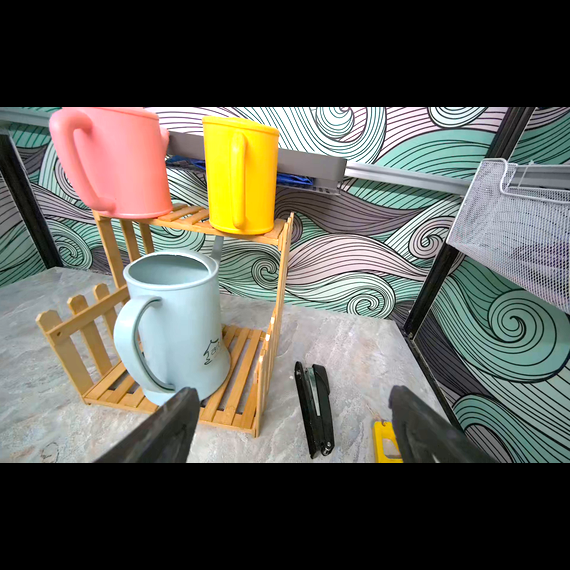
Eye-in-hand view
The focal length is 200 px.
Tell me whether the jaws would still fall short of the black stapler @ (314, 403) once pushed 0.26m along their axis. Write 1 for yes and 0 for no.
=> 0
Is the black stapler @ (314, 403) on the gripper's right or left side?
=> Right
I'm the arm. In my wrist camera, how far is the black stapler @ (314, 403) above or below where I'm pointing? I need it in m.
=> Down by 0.249m
